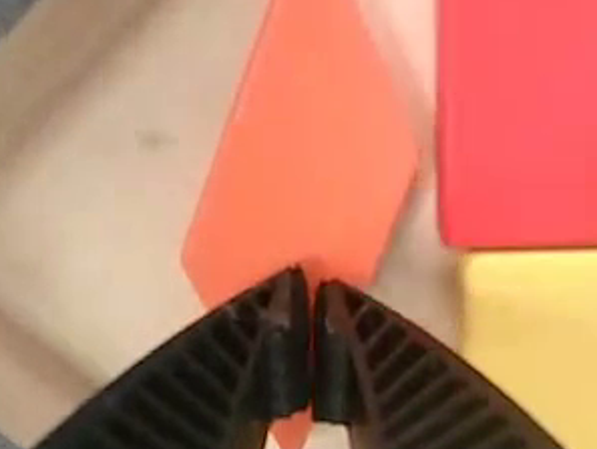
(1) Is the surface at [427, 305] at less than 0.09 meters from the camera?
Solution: No
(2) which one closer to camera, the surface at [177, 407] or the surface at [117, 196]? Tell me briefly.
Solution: The surface at [177, 407] is the nearer one.
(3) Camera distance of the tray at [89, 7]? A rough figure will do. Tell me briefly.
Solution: Estimated at 0.12 meters.
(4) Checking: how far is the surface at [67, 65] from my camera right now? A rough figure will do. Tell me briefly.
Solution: 0.12 meters or so.
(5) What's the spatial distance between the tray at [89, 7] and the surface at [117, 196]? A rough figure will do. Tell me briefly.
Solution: Close to 0.03 meters.
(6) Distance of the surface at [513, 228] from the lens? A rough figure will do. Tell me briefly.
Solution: Roughly 0.12 meters from the viewpoint.
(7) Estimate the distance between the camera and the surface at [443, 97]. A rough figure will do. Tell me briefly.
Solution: The surface at [443, 97] sits about 0.12 meters away.
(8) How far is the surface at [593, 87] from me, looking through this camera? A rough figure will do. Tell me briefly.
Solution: I'd say 0.11 meters.
